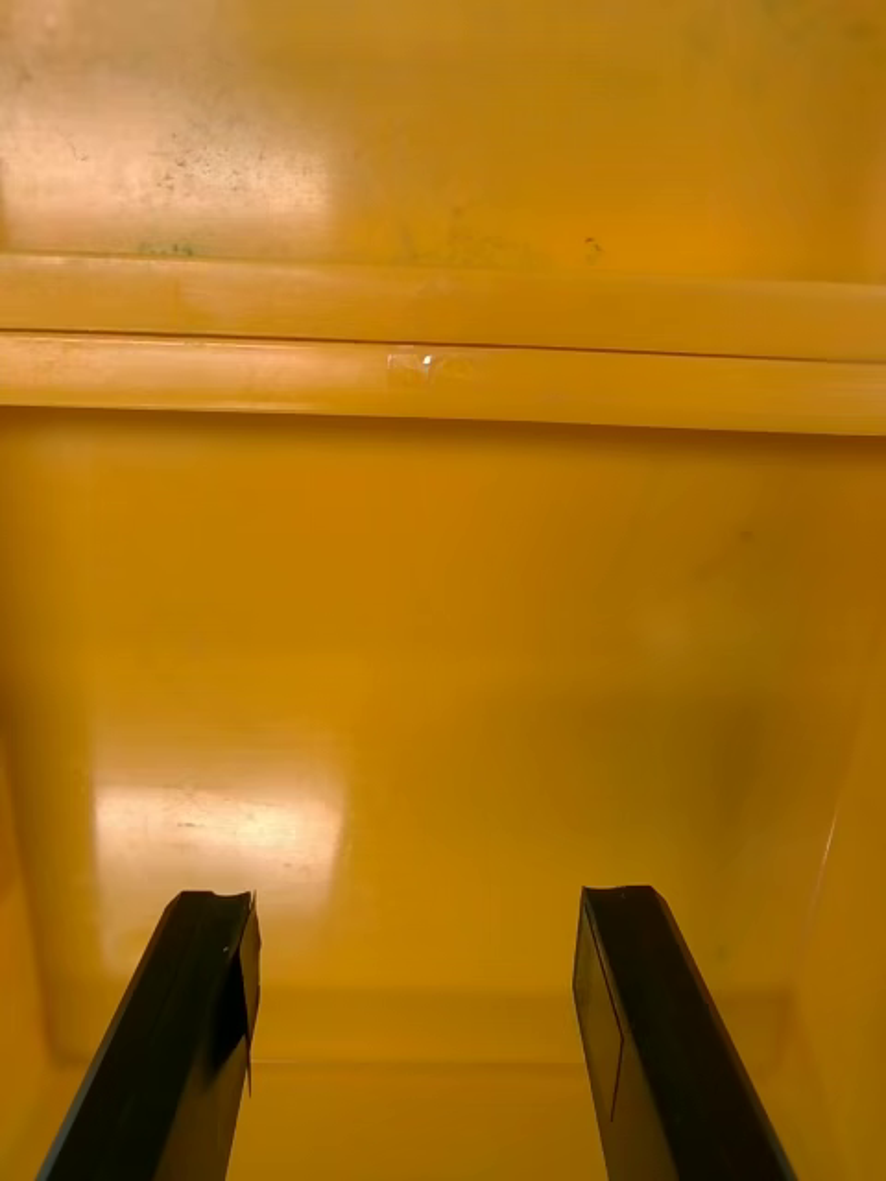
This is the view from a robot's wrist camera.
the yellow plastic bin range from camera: 219 mm
